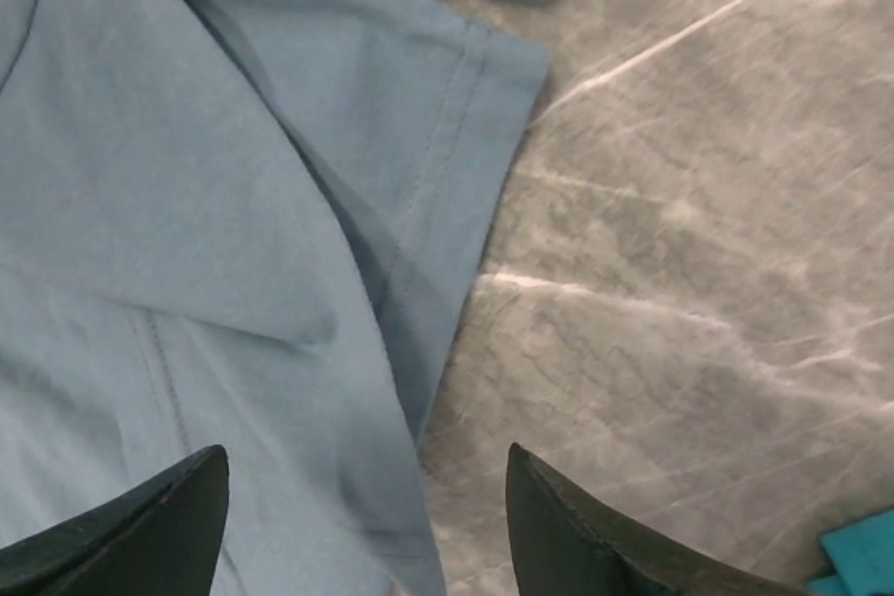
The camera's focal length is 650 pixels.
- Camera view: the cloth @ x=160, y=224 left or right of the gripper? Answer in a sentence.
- To line up with the cloth @ x=160, y=224, the gripper must shift left.
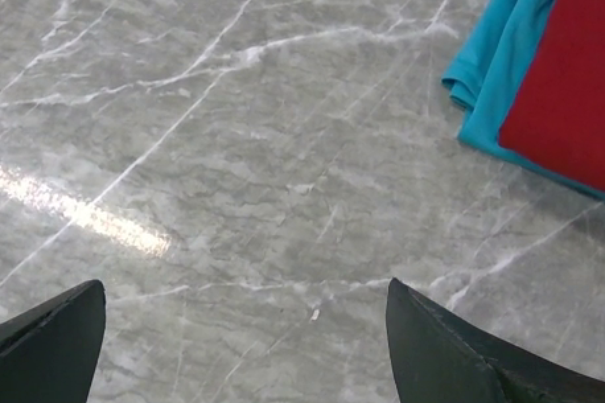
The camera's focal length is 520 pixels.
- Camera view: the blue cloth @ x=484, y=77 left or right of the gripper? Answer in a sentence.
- To line up with the blue cloth @ x=484, y=77, the gripper must shift right.
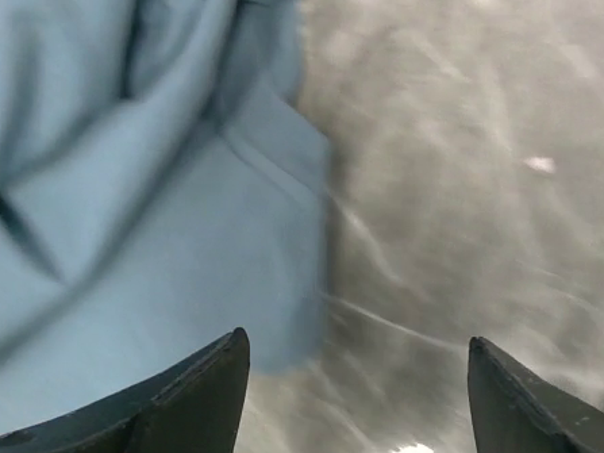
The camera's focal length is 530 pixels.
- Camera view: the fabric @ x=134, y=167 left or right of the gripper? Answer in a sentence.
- To line up with the fabric @ x=134, y=167, the gripper must shift left.
